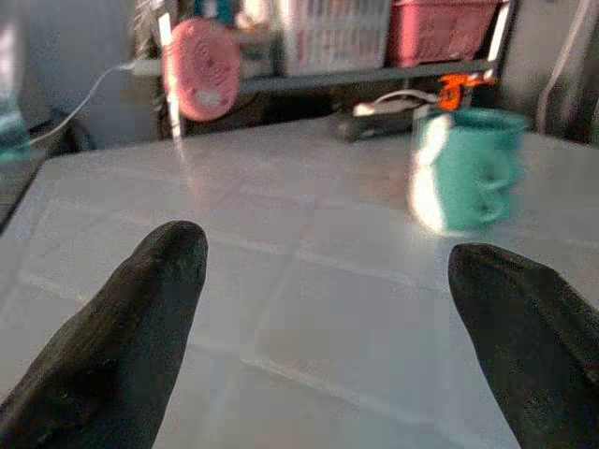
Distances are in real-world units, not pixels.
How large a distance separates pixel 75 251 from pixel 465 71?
0.88 metres

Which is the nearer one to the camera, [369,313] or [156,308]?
[156,308]

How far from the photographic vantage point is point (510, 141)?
0.925 ft

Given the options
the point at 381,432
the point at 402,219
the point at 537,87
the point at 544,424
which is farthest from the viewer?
the point at 537,87

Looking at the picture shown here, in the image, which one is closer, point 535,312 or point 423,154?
point 535,312

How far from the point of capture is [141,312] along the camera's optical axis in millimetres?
65

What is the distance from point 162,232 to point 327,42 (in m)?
0.72

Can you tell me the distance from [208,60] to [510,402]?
63.6 cm

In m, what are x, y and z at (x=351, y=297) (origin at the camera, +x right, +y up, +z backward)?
(0.034, -0.052, -0.261)

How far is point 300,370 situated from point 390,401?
4.9 cm

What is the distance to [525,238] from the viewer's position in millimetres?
326

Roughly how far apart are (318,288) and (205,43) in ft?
1.61

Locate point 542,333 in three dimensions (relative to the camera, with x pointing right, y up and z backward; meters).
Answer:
(0.042, -0.020, -0.066)

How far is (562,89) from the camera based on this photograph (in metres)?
0.82

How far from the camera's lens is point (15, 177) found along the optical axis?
520mm

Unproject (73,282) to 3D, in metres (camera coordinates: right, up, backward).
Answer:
(-0.177, -0.046, -0.292)

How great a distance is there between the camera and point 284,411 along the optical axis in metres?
0.18

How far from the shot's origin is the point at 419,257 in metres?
0.30

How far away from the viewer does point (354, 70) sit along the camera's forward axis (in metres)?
0.76

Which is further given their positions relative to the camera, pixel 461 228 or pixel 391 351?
pixel 461 228

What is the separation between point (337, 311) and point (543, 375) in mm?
187

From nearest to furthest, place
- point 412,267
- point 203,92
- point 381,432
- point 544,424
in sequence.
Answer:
point 544,424
point 381,432
point 412,267
point 203,92

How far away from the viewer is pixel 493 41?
0.89 m
